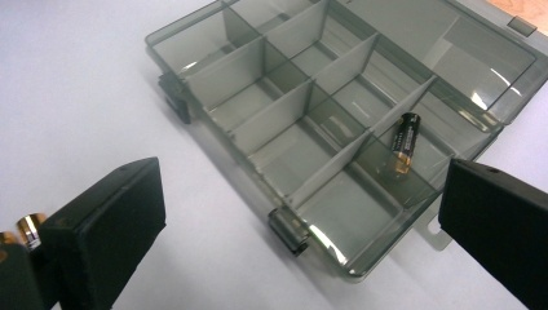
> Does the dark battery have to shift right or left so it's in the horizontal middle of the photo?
left
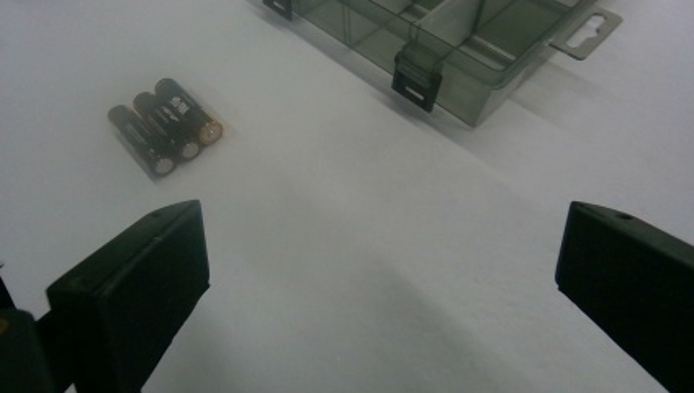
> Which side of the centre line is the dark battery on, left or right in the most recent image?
left
